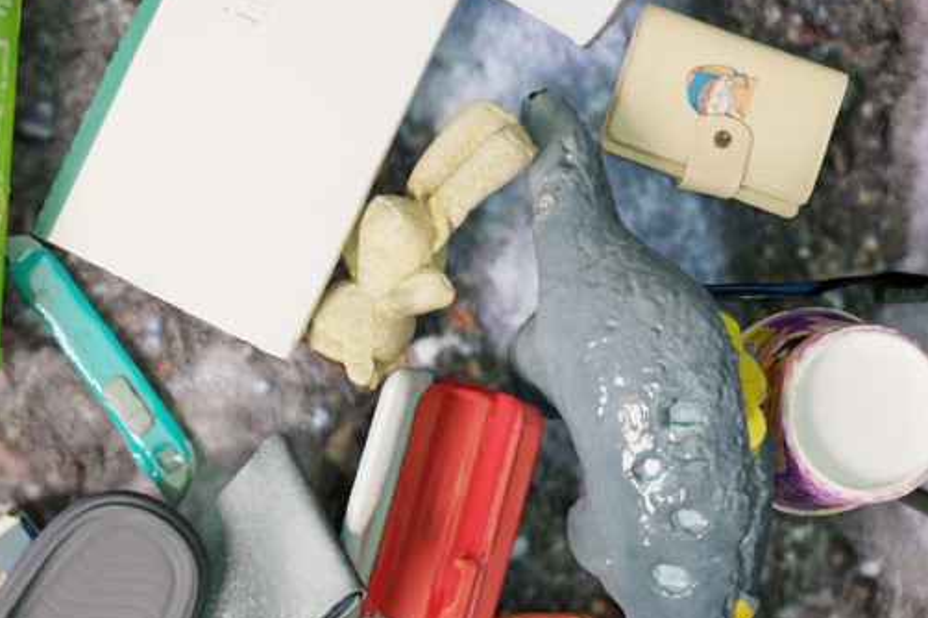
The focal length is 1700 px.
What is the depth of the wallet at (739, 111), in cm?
88.8
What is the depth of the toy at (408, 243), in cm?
84.5
